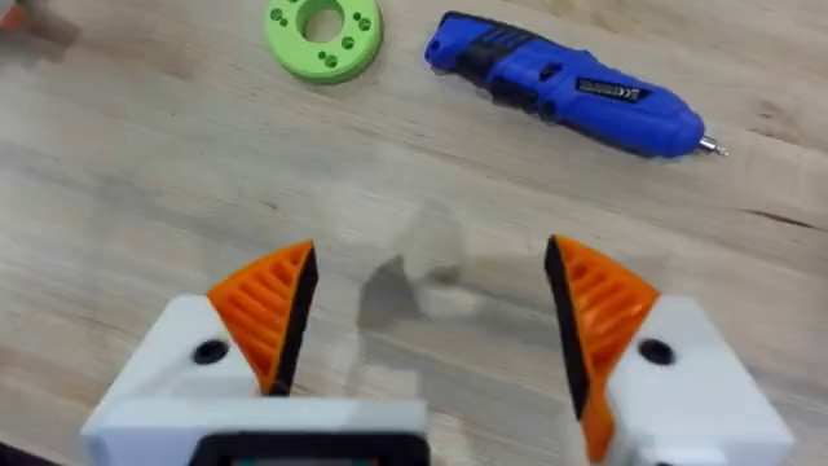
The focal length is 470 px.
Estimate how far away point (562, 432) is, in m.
0.351
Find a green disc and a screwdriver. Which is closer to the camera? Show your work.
Green disc: pixel (324, 31), depth ≈ 38.1 cm
Screwdriver: pixel (562, 84), depth ≈ 32.8 cm
Comparison: 32.8 < 38.1
Answer: screwdriver
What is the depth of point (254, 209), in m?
0.374
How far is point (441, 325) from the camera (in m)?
0.361
